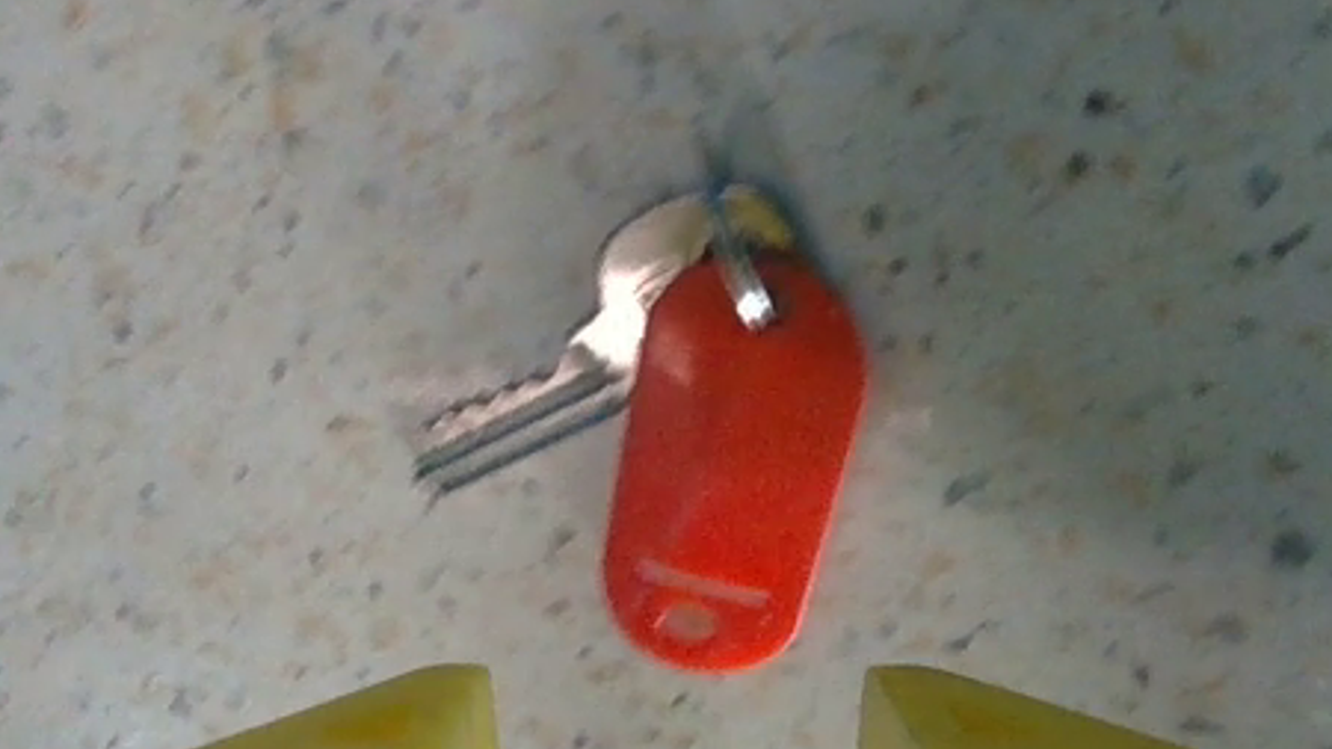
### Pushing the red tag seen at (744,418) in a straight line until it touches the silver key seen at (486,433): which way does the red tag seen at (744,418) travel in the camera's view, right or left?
left

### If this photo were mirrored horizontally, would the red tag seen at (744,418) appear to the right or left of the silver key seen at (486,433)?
left

